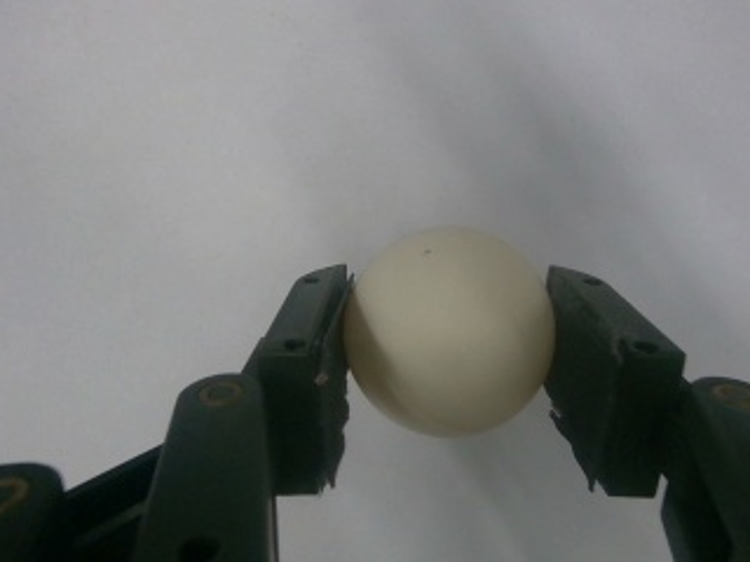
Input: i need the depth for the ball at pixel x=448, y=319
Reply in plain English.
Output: Seen from the camera, the ball at pixel x=448, y=319 lies at a depth of 2.9 in.
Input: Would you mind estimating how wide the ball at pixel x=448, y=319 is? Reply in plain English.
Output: To fit around the ball at pixel x=448, y=319, the fingers should spread 1.3 in.
